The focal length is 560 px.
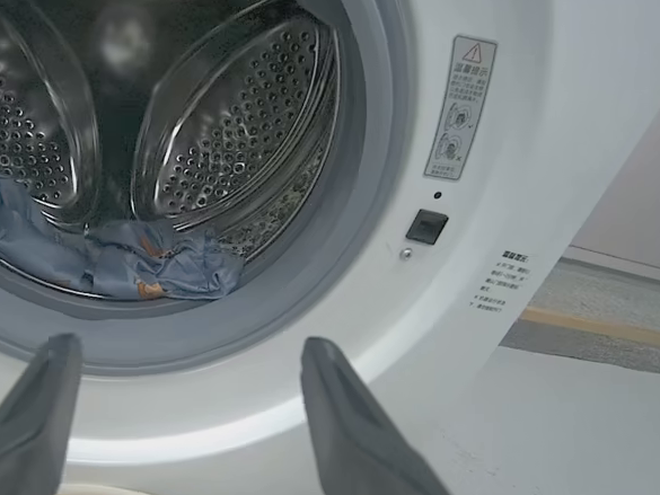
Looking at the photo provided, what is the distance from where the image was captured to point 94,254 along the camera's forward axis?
0.44 meters

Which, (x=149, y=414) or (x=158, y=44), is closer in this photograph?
(x=149, y=414)

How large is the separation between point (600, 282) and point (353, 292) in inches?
54.85

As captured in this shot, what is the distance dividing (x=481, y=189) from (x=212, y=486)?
313 mm

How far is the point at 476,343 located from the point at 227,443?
20.6 cm

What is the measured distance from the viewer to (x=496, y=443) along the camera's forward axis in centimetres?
103.5

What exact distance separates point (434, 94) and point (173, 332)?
23.8cm

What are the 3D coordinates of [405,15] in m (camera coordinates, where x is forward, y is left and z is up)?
(0.315, -0.037, 0.121)

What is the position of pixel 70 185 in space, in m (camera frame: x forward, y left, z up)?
(0.629, 0.310, 0.077)

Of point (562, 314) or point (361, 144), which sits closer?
point (361, 144)

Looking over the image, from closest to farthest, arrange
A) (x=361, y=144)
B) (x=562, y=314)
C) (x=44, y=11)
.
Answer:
(x=361, y=144) < (x=44, y=11) < (x=562, y=314)

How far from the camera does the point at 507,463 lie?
99.6 centimetres

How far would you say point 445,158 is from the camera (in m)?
0.37

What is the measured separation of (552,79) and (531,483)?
2.721 feet

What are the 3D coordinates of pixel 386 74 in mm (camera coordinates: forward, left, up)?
(324, -28, 94)

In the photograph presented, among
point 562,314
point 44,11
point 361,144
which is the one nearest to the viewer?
point 361,144

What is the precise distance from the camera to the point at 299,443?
448 millimetres

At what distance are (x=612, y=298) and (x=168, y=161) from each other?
1282 mm

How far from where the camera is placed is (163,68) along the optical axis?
600mm

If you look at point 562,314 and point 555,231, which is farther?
point 562,314

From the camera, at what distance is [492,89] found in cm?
35.2

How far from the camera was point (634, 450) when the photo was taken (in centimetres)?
118.2

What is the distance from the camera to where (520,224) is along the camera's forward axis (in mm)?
392
